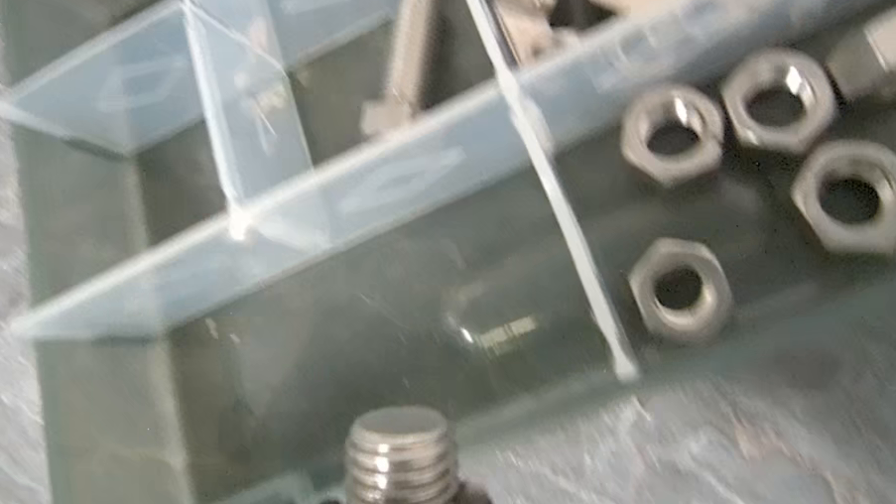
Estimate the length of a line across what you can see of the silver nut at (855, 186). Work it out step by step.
Physical size ≈ 2.5 cm
Opposite edges: (853, 253), (858, 140)
Size in the image = √((858 − 853)² + (253 − 140)²) = 113 px
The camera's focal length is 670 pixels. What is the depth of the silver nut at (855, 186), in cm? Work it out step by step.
Depth = focal length × physical size / size in the image = 670 × 2.5 / 113 = 14.8 cm
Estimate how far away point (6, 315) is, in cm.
26.2
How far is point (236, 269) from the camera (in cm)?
19.7
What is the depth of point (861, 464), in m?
0.157
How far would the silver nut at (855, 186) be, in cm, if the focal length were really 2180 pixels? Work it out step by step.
Depth = focal length × physical size / size in the image = 2180 × 2.5 / 113 = 48.2 cm
